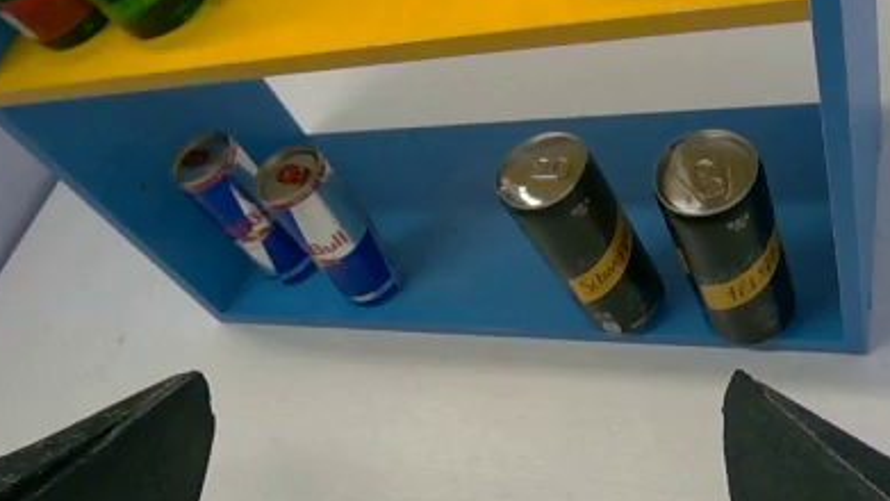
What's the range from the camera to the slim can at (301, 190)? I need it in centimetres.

58.8

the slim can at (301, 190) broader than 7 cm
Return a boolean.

false

